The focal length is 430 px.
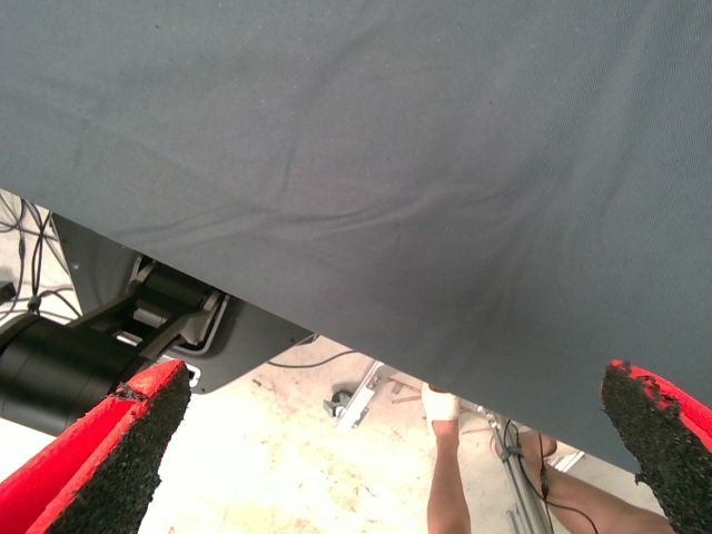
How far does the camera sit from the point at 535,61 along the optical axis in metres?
0.22

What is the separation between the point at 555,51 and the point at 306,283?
0.624ft

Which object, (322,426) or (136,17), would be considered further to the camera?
(322,426)

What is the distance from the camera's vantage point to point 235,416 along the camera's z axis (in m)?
1.32

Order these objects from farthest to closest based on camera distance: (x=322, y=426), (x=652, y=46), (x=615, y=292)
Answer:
(x=322, y=426)
(x=615, y=292)
(x=652, y=46)

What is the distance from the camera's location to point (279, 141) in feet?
0.79

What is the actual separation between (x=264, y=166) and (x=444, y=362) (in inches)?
6.88

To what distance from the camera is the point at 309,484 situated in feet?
4.58

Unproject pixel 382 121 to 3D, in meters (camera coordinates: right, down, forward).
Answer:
(0.010, -0.076, 0.233)

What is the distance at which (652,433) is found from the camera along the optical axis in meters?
0.08

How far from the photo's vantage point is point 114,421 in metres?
0.07

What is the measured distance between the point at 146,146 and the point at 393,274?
6.45 inches

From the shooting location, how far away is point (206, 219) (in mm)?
260

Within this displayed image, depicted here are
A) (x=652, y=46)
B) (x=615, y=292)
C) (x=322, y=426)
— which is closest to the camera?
(x=652, y=46)

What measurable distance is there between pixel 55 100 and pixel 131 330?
0.59 metres

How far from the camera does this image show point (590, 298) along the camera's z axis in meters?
0.27

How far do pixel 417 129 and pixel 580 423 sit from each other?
0.805ft

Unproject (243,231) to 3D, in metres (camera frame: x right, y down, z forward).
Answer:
(-0.074, -0.018, 0.262)

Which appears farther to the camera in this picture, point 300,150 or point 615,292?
point 615,292

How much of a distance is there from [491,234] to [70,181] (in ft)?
0.83

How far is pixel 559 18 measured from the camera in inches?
8.20

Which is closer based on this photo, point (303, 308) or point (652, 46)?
point (652, 46)

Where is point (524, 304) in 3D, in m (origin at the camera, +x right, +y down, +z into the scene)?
(0.103, 0.028, 0.273)
